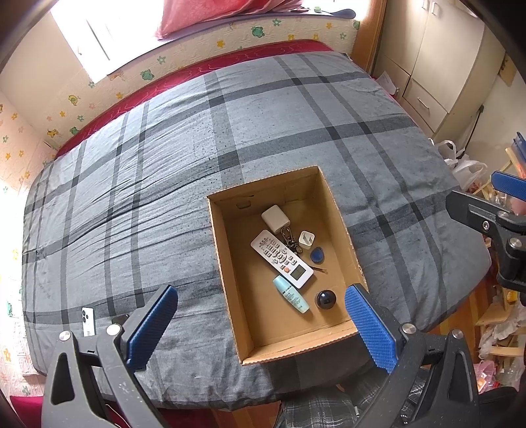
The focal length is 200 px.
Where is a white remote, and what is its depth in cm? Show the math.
Pixel: (273, 250)
Edges: (257, 236), (306, 280)
Size in the image = sqrt((306 - 257)^2 + (280 - 236)^2) = 66 px
Real size: about 13.3 cm
Depth = focal length * real size / size in the image = 200 * 13.3 / 66 = 40.3 cm
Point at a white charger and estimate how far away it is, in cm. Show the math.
Pixel: (274, 217)
Edges: (267, 225), (284, 213)
Size in the image = sqrt((284 - 267)^2 + (225 - 213)^2) = 21 px
Real size: about 4.4 cm
Depth = focal length * real size / size in the image = 200 * 4.4 / 21 = 41.9 cm
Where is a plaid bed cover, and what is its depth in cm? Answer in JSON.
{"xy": [117, 222], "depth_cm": 51.4}
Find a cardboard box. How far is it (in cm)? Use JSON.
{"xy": [269, 330], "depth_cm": 36.6}
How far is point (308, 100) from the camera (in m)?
0.57
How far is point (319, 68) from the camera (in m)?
0.63
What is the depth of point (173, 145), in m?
0.58
